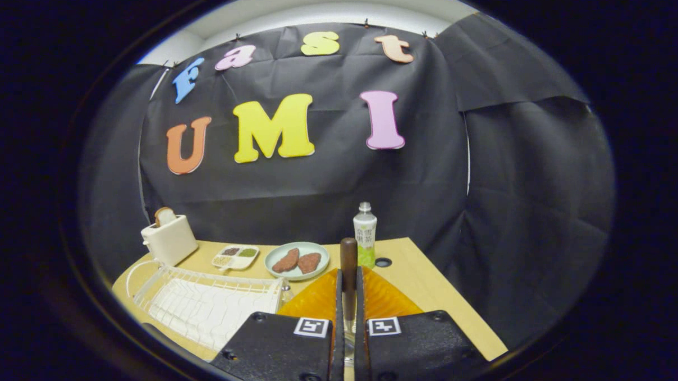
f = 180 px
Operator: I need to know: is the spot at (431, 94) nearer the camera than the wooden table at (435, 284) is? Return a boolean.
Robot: False
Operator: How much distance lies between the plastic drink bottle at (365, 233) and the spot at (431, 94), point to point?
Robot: 80.5 cm.
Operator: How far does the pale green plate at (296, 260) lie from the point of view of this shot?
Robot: 49.2 cm.
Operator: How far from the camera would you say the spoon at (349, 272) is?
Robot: 11.8 cm.
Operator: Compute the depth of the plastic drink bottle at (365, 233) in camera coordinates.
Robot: 43.1 cm.
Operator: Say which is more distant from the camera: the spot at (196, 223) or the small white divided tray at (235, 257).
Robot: The spot at (196, 223).
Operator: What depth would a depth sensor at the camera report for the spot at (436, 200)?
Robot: 73.8 cm.
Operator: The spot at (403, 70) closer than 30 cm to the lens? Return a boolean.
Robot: False
